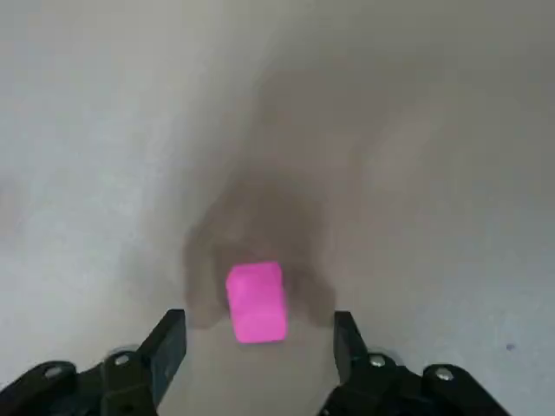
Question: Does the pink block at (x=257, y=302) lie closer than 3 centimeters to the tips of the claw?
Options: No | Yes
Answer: Yes

